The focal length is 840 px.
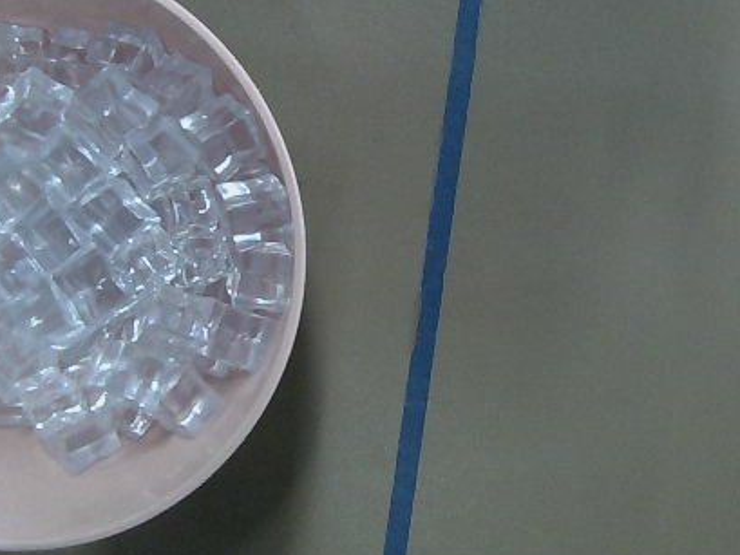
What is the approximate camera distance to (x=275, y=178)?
31.2 cm

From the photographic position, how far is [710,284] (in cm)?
35.8

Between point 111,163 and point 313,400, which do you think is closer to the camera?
point 111,163

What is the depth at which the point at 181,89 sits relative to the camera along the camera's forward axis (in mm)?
312

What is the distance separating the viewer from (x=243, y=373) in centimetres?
33.0

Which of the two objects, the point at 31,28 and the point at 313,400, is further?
the point at 313,400

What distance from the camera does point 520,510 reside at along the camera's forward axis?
37.3 cm

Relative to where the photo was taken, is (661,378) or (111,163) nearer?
(111,163)

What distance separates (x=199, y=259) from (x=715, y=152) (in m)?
0.221

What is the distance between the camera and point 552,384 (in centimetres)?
36.7

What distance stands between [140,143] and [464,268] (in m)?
0.145

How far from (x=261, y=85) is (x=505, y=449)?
0.194 metres

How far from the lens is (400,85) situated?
0.362m

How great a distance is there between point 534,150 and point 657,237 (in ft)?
0.214

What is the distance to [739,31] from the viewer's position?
34.8 cm

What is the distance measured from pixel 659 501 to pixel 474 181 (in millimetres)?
163

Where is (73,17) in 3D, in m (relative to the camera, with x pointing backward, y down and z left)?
(-0.320, -0.099, 0.113)

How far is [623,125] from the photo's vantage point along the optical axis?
0.355 metres

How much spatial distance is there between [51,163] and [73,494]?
0.417ft

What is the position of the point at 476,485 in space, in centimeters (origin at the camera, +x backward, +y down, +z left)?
(-37.4, 9.3, -4.8)

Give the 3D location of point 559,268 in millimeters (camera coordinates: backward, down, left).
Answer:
(-363, -4, -83)
